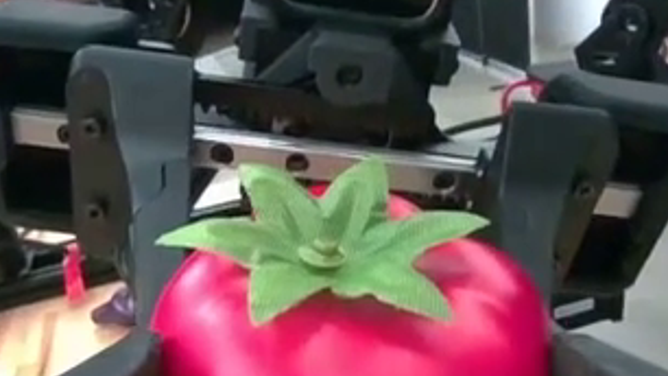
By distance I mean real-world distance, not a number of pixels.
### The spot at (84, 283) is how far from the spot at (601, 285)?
Roughly 18.6 inches

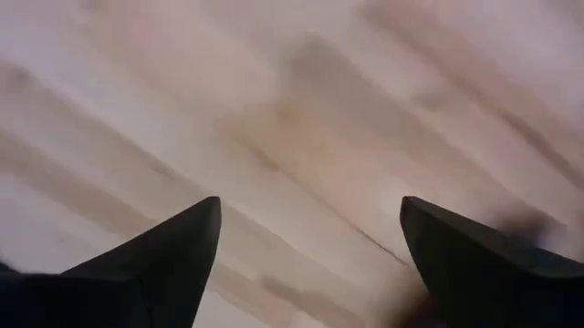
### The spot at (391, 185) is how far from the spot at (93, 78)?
Roughly 8.8 inches

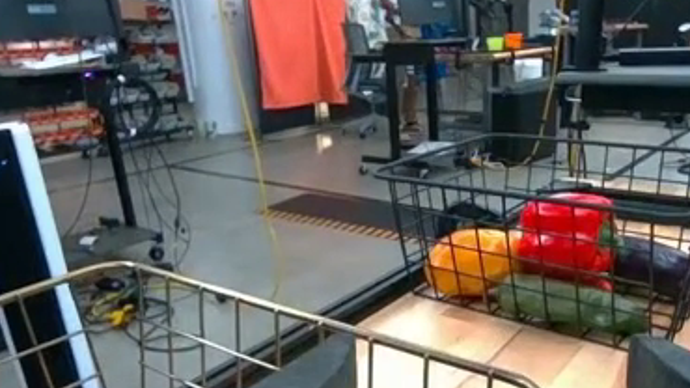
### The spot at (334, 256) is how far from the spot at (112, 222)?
Roughly 55.7 inches

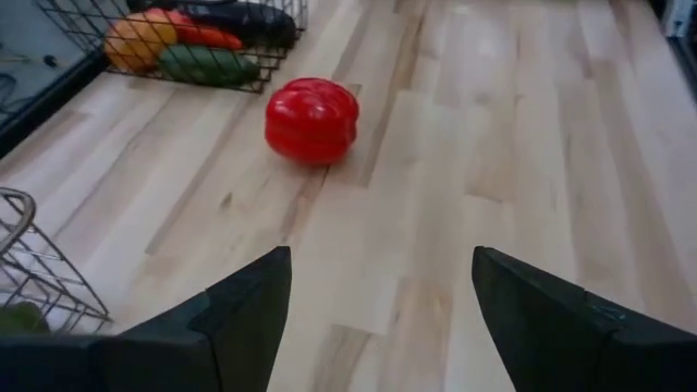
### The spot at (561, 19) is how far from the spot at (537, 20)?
Roughly 1.3 inches

